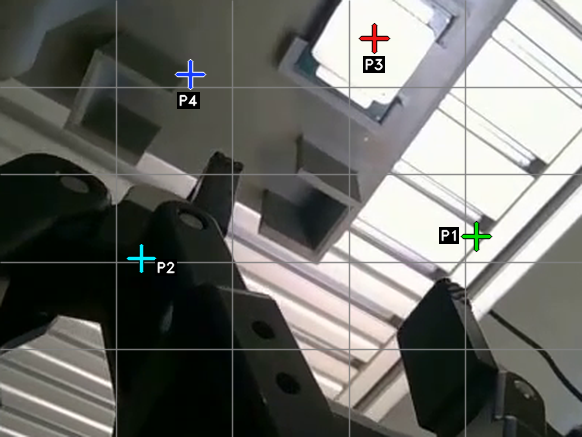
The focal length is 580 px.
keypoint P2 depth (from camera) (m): 0.100
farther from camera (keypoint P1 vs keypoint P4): keypoint P1
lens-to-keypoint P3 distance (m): 0.251
